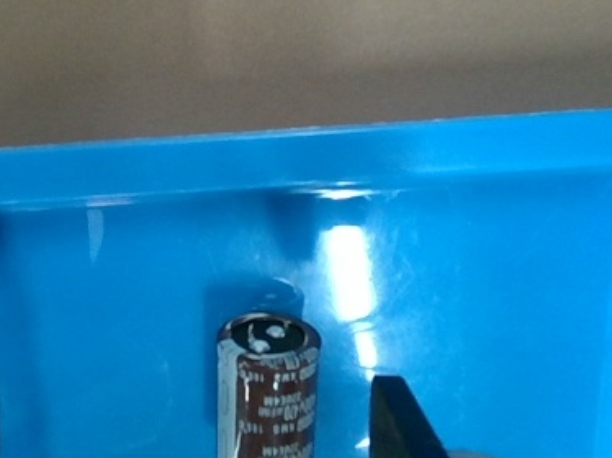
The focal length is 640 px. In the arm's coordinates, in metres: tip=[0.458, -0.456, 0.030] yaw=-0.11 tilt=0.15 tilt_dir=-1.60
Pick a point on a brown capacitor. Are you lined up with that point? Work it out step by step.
Brown capacitor: at (267, 408)
Where the gripper would land: (188, 342)
Gap right in the image ≈ 0.023 m
Gap up in the image ≈ -0.005 m
Image right, in the arm's axes = (cos(yaw), sin(yaw)) = (cos(-0.11), sin(-0.11)) = (0.994, -0.110)
Image up, in the arm's axes = (-sin(yaw), cos(yaw)) = (0.110, 0.994)
Move = gap right × image right + gap up × image up = 0.023 × (0.994, -0.110) + (-0.005) × (0.110, 0.994) = (0.022, -0.008) m
Target = tip + move = (0.458, -0.456) + (0.022, -0.008) = (0.480, -0.464) m
Length of the move = √(0.022² + (-0.008)²) = 0.023 m
Lined up (within 0.02 m)? 0.023 ≥ 0.02, so no
